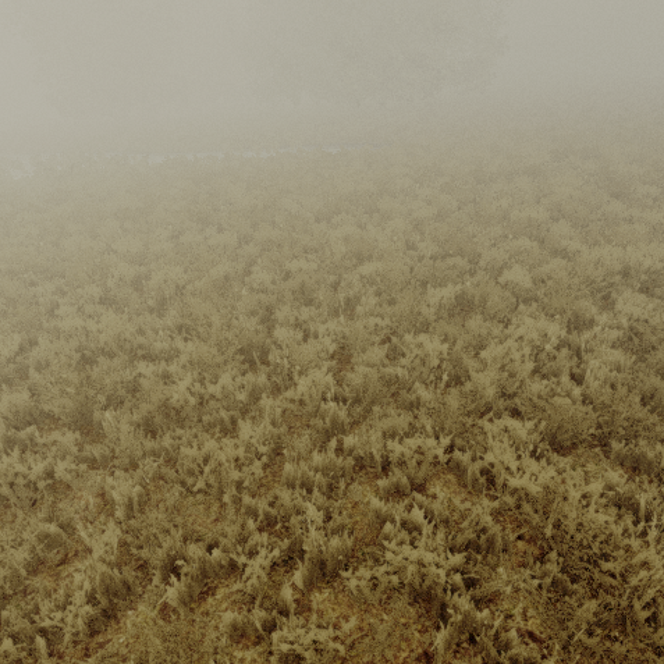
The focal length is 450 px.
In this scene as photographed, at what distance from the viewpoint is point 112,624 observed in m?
3.25

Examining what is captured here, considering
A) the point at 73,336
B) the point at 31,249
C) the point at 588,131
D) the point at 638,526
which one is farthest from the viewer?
the point at 588,131

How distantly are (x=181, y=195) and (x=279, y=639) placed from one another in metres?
12.5

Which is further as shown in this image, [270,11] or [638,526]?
[270,11]

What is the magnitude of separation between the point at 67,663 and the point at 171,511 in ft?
4.70

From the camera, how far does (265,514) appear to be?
12.9ft

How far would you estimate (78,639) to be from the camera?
9.92 feet

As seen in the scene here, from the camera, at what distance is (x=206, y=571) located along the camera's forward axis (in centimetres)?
350

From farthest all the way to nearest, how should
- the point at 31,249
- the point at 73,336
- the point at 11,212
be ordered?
the point at 11,212
the point at 31,249
the point at 73,336

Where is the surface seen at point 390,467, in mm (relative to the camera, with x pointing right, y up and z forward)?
(542, -1297, 4351)

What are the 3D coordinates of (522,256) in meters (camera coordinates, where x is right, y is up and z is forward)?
(3.47, 1.39, 8.49)

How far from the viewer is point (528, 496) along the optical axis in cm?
386

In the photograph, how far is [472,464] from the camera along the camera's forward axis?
13.7ft

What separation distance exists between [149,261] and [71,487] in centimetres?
584

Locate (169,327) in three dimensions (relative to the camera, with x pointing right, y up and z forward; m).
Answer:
(-2.53, 0.06, 6.69)

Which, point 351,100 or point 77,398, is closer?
point 77,398

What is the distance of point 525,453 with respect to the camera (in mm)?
4114

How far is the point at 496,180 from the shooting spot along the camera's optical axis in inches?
537

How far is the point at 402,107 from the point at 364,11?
7.29 metres

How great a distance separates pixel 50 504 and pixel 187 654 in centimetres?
231

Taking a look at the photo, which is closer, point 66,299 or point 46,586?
point 46,586
